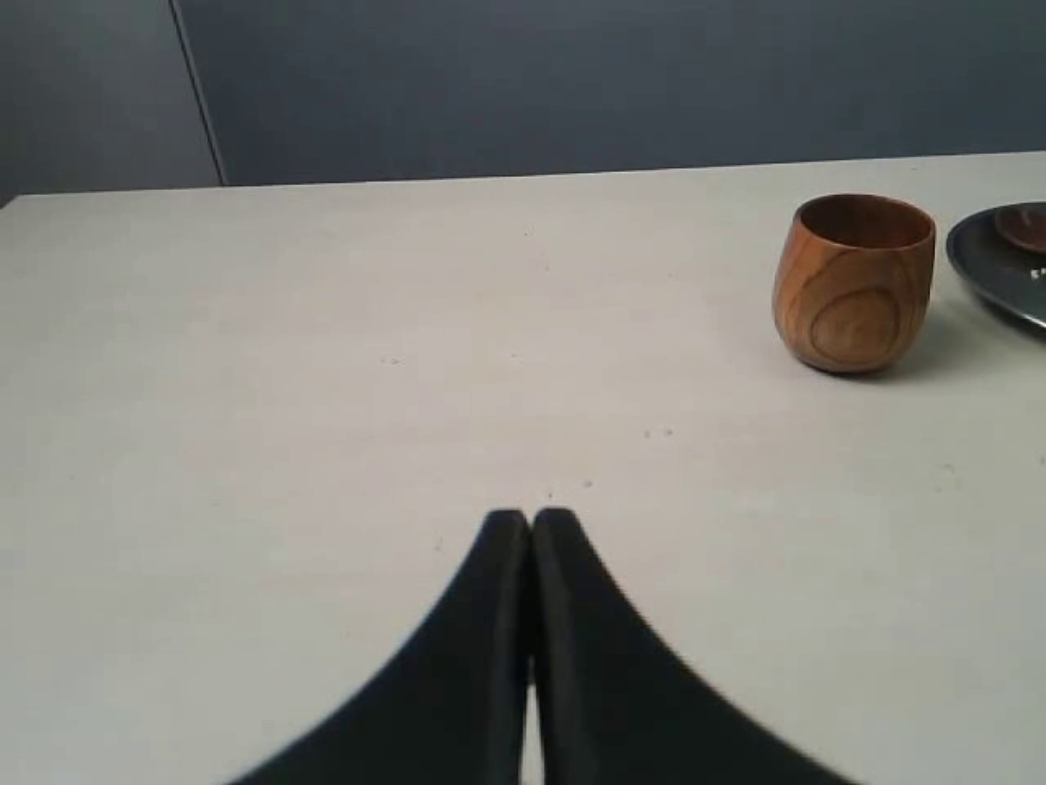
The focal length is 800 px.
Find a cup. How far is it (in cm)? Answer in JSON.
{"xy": [853, 283], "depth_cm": 38.7}
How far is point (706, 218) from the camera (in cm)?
59.2
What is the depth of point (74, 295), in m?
0.53
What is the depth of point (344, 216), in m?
0.62
